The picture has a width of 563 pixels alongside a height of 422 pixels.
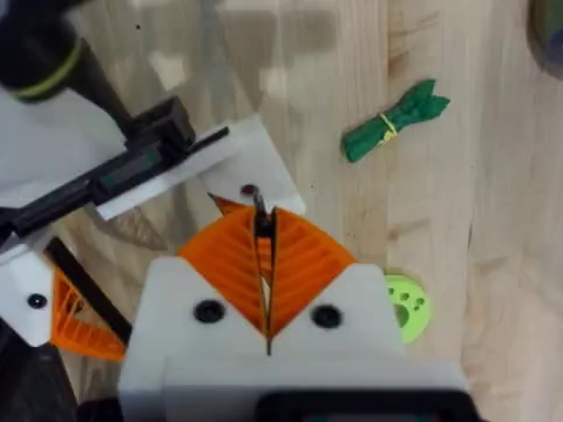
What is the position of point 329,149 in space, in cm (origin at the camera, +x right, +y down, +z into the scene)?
(4.4, -5.8, 40.5)

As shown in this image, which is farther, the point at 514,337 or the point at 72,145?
the point at 514,337

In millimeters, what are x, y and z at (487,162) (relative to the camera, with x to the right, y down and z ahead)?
(203, -48, 436)

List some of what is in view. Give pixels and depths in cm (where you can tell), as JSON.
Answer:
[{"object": "white holder", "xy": [229, 152], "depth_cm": 19.5}, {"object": "thin dark screw", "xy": [259, 210]}, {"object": "green vegetable", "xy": [393, 121], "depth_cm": 38.5}]

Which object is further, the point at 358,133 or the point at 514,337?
the point at 514,337

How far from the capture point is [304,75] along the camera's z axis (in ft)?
1.23

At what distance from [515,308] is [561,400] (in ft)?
0.60

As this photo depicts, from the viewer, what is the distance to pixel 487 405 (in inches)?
22.53

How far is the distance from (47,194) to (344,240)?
0.31 metres

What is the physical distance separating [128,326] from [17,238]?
0.08 m

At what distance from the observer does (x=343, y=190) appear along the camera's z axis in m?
0.42

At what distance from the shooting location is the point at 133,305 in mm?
438

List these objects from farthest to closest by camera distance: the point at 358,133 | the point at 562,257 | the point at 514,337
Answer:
the point at 514,337
the point at 562,257
the point at 358,133

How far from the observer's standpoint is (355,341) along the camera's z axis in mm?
131

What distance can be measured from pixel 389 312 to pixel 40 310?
0.18 m

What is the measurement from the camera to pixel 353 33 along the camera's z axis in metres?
0.37

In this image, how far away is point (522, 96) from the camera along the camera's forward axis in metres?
0.42

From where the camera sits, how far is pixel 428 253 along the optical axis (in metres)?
0.47
